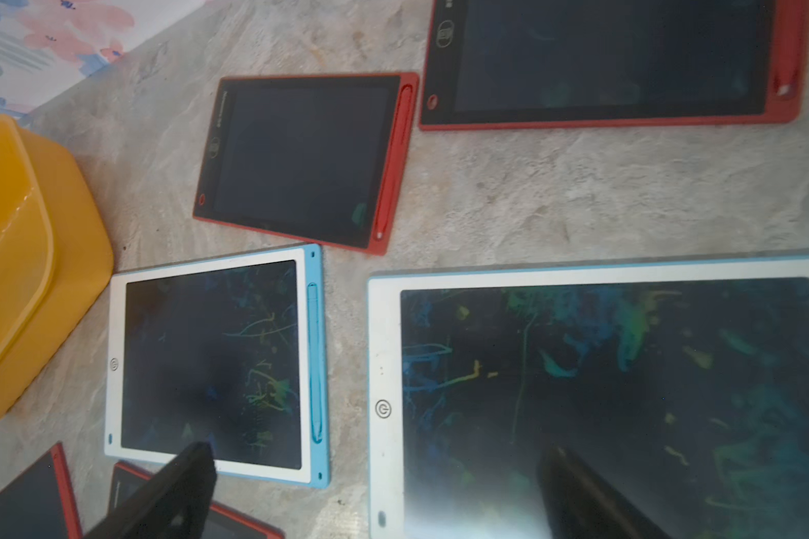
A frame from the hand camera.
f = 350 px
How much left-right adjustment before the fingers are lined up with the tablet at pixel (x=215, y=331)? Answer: Something like 171mm left.
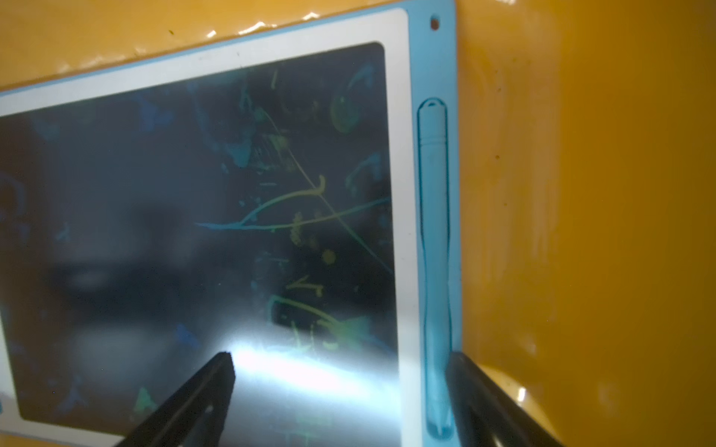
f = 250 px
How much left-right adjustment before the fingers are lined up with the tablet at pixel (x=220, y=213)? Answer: Something like 54mm left.
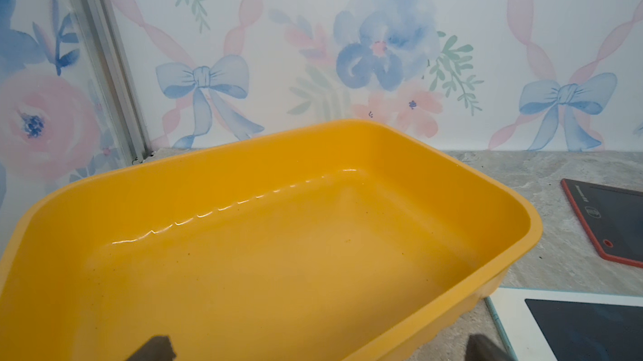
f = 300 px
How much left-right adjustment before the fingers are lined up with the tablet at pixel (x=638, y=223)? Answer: Something like 340mm right.
